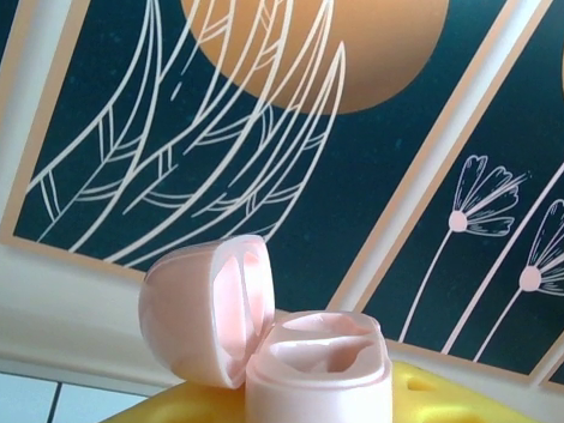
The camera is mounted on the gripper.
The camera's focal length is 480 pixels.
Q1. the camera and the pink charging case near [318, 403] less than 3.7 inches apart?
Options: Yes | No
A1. Yes

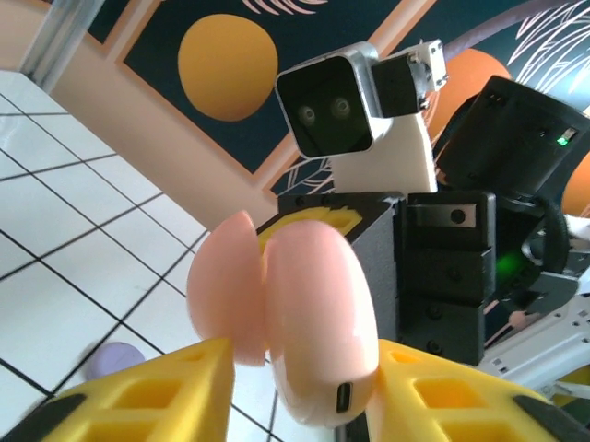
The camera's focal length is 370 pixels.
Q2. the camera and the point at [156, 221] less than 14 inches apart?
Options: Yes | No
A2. No

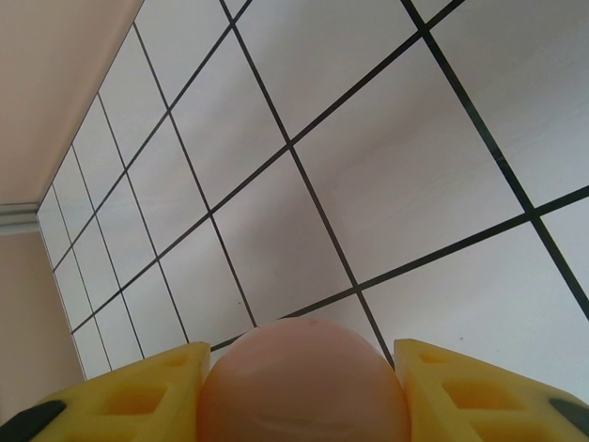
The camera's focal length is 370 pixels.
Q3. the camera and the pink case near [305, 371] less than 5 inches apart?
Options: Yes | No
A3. Yes

